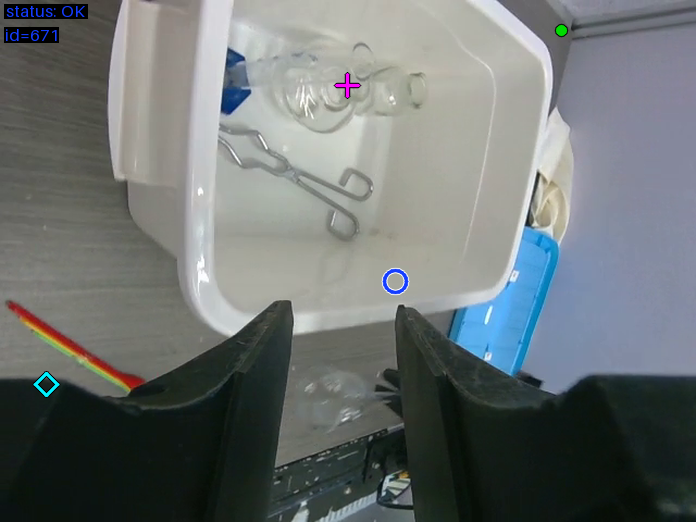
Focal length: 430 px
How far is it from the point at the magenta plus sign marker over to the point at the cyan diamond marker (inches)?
They're about 13.7 inches apart.

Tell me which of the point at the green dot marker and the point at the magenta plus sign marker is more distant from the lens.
Looks like the point at the green dot marker.

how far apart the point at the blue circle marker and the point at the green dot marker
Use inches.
Estimated: 26.3 inches.

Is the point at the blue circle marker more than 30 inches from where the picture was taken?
Nope

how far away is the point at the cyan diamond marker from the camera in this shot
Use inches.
About 1.4 inches.

